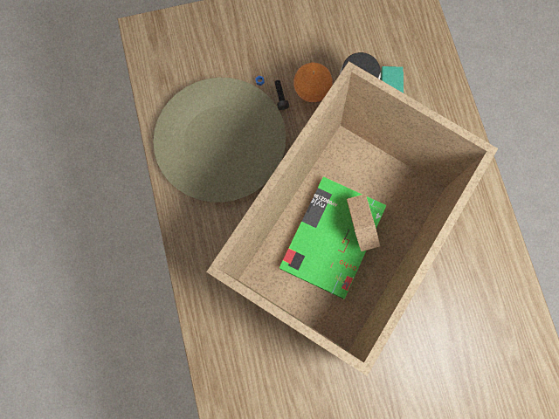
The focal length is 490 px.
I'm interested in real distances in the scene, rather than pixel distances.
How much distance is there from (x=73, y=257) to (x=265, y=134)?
1170mm

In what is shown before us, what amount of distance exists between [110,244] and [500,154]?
1497 mm

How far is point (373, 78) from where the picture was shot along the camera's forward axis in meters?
0.740

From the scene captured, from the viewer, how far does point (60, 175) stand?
1.893m

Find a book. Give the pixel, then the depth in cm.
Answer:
(328, 240), 88.4 cm

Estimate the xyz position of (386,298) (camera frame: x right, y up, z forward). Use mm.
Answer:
(178, -147, 807)

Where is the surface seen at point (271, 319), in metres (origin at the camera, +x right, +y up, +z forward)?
(-0.014, -0.197, 0.887)

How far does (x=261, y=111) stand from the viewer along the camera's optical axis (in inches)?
37.76

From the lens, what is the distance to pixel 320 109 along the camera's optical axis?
733 millimetres

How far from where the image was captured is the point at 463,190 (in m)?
0.702

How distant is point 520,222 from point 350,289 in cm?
118.2

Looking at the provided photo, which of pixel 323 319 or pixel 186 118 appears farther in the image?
pixel 186 118

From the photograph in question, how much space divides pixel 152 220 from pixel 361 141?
1104 millimetres

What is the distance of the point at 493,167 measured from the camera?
0.928 meters

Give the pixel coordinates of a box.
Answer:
(363, 223)

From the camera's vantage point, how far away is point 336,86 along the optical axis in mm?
740

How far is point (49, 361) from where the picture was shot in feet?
5.749

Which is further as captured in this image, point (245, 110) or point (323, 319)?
point (245, 110)

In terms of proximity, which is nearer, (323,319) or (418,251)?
(418,251)

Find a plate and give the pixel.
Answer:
(219, 140)

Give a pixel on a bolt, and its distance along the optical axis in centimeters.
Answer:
[281,98], 95.8 centimeters
